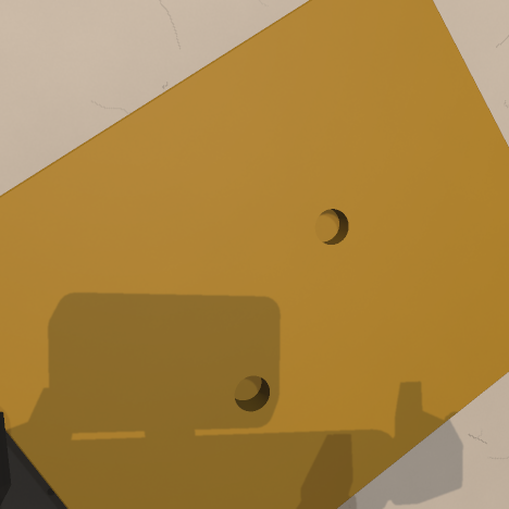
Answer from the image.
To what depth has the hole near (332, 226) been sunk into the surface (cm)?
0.7
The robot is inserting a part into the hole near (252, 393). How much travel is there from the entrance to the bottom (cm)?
0.9
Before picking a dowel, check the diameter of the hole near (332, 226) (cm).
1.1
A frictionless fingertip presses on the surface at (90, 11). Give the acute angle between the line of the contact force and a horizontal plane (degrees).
90
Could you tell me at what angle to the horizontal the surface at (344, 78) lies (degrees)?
0
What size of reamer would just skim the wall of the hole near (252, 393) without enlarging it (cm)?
1.1
